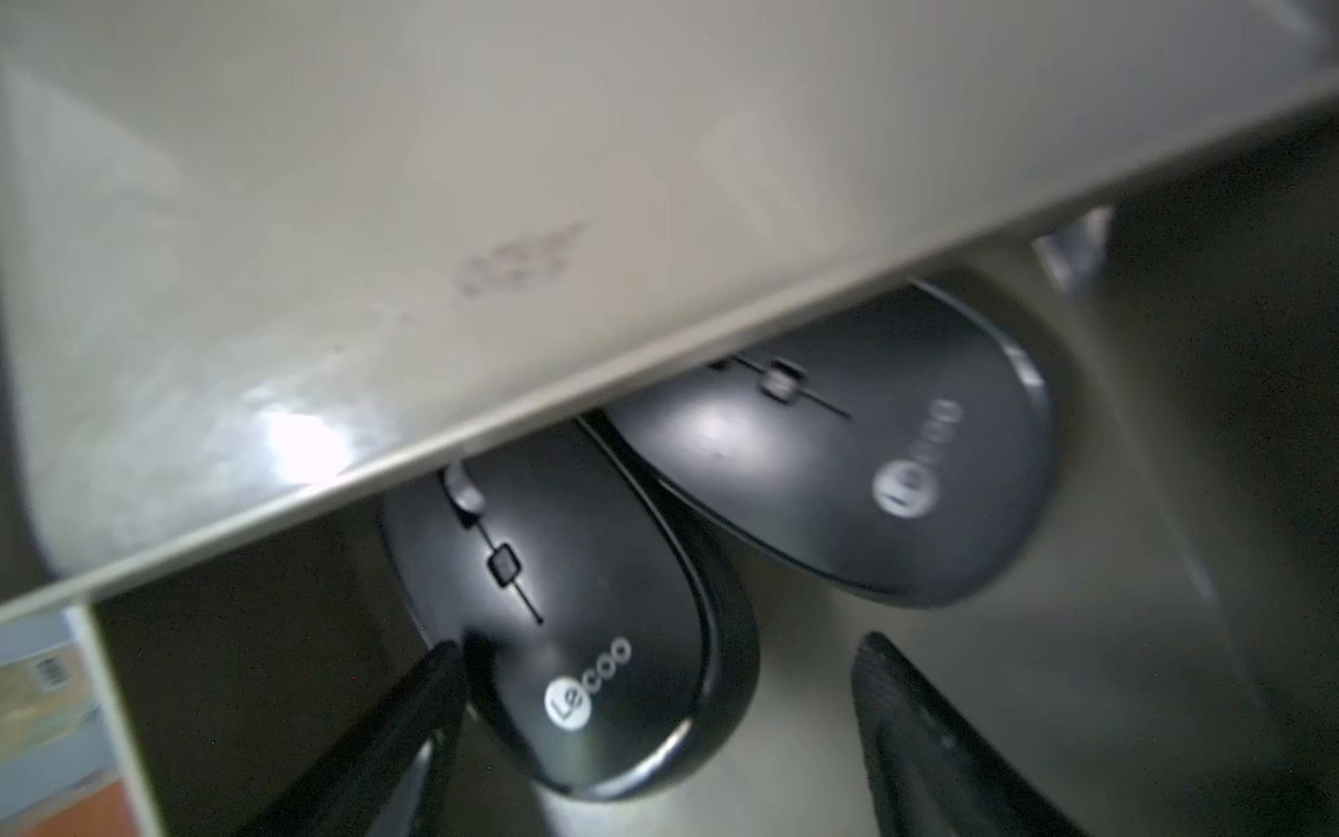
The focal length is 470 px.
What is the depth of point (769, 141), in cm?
5.9
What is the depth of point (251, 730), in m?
0.089
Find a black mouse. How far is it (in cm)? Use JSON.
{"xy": [862, 440], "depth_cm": 8.7}
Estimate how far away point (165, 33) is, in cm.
7.8
